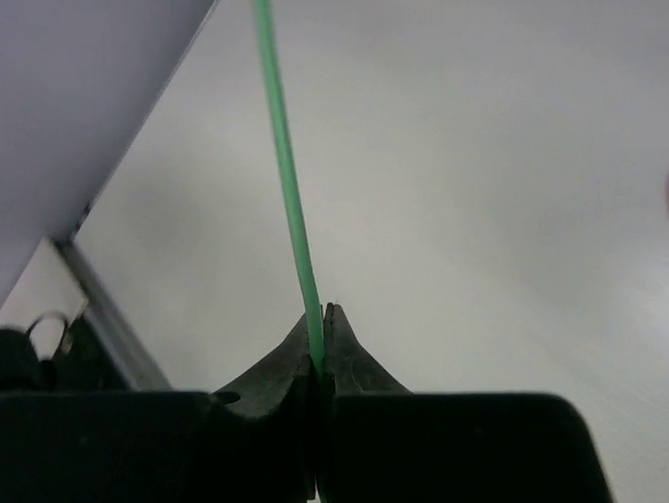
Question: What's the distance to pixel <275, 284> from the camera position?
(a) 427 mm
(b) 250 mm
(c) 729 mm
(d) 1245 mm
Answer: (a)

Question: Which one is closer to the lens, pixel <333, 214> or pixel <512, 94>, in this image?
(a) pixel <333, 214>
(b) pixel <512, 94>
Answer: (b)

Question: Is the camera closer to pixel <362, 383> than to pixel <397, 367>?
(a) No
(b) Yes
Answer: (b)

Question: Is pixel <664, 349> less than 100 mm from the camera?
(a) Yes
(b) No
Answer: (b)

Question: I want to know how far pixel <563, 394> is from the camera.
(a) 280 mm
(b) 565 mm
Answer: (a)

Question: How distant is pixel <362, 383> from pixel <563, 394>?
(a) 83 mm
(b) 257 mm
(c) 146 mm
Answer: (b)

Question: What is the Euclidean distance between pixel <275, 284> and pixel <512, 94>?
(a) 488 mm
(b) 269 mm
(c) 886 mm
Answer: (b)

